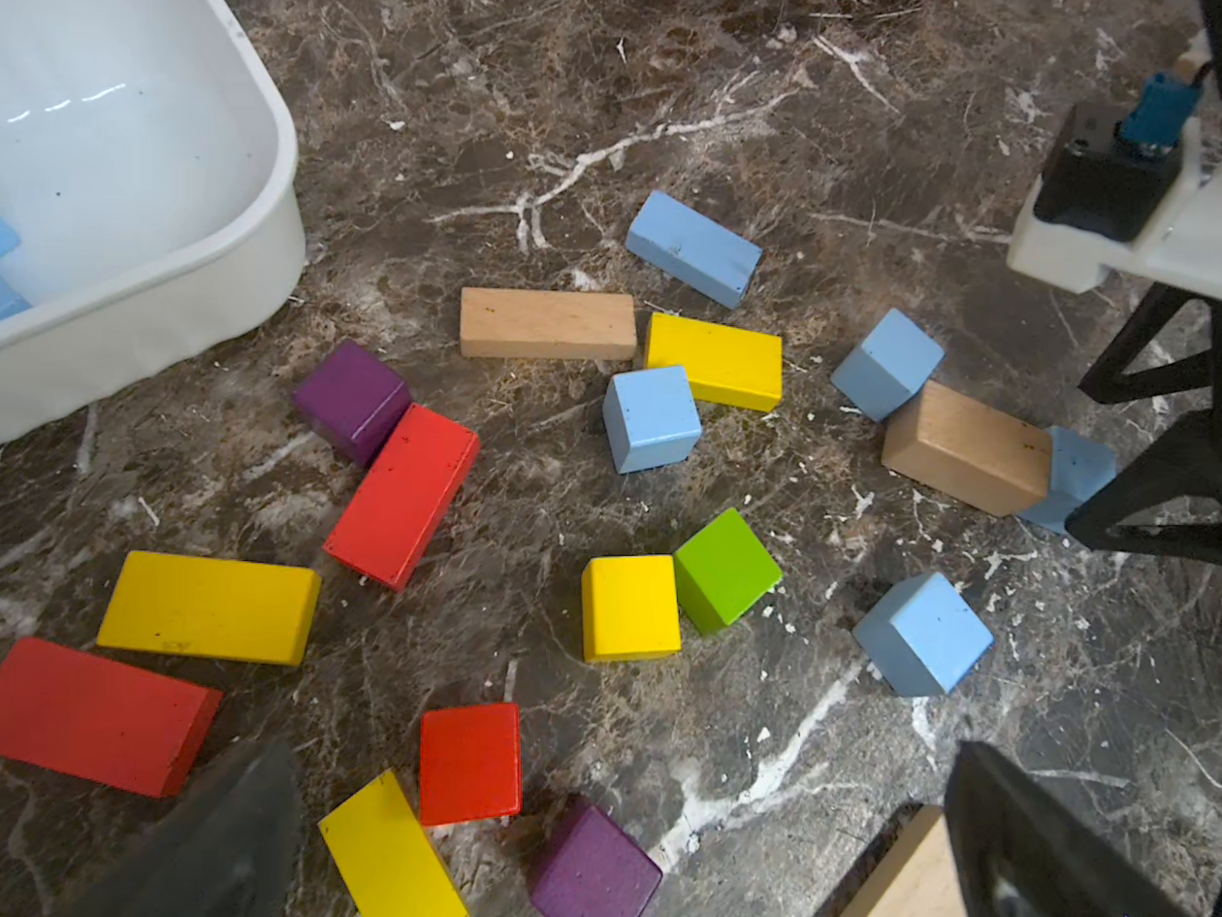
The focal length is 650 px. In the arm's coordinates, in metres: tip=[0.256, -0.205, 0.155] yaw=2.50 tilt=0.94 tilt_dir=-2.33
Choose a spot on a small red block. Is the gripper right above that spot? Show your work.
Small red block: at (468, 757)
Spot straight below the gripper: (556, 763)
Gap right in the picture ~ -0.028 m
Gap up in the picture ~ 0.003 m
Picture right, in the arm's axes = (cos(yaw), sin(yaw)) = (cos(2.50), sin(2.50)) = (-0.801, 0.598)
Picture up, in the arm's axes = (-sin(yaw), cos(yaw)) = (-0.598, -0.801)
Move = gap right * picture right + gap up * picture up = -0.028 * (-0.801, 0.598) + 0.003 * (-0.598, -0.801) = (0.021, -0.019) m
New position = tip + move = (0.256, -0.205) + (0.021, -0.019) = (0.277, -0.224) m
Distance to move = sqrt(0.021**2 + (-0.019)**2) = 0.028 m
Lined up (within 0.02 m)? 0.028 >= 0.02, so no
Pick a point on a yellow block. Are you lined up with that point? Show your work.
Yellow block: at (393, 877)
Spot straight below the gripper: (556, 763)
Gap right in the picture ~ -0.049 m
Gap up in the picture ~ -0.028 m
Picture right, in the arm's axes = (cos(yaw), sin(yaw)) = (cos(2.50), sin(2.50)) = (-0.801, 0.598)
Picture up, in the arm's axes = (-sin(yaw), cos(yaw)) = (-0.598, -0.801)
Move = gap right * picture right + gap up * picture up = -0.049 * (-0.801, 0.598) + (-0.028) * (-0.598, -0.801) = (0.056, -0.007) m
New position = tip + move = (0.256, -0.205) + (0.056, -0.007) = (0.312, -0.212) m
Distance to move = sqrt(0.056**2 + (-0.007)**2) = 0.056 m
Lined up (within 0.02 m)? 0.056 >= 0.02, so no
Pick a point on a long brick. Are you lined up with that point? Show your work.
Long brick: at (690, 250)
Spot straight below the gripper: (556, 763)
Gap right in the picture ~ 0.054 m
Gap up in the picture ~ 0.200 m
Picture right, in the arm's axes = (cos(yaw), sin(yaw)) = (cos(2.50), sin(2.50)) = (-0.801, 0.598)
Picture up, in the arm's axes = (-sin(yaw), cos(yaw)) = (-0.598, -0.801)
Move = gap right * picture right + gap up * picture up = 0.054 * (-0.801, 0.598) + 0.200 * (-0.598, -0.801) = (-0.163, -0.128) m
New position = tip + move = (0.256, -0.205) + (-0.163, -0.128) = (0.093, -0.333) m
Distance to move = sqrt((-0.163)**2 + (-0.128)**2) = 0.207 m
Lined up (within 0.02 m)? 0.207 >= 0.02, so no
